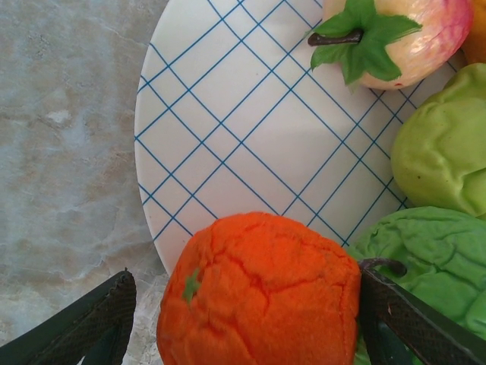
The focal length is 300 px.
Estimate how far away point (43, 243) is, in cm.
11.8
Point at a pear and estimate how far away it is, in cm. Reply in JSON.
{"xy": [444, 144], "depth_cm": 10.9}
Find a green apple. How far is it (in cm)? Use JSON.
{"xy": [437, 255], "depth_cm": 9.3}
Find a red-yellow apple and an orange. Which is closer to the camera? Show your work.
Red-yellow apple: pixel (399, 34), depth ≈ 10.6 cm
Orange: pixel (259, 293), depth ≈ 8.0 cm
Comparison: 8.0 < 10.6
Closer to the camera: orange
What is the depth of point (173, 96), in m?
0.125
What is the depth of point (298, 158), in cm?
13.9
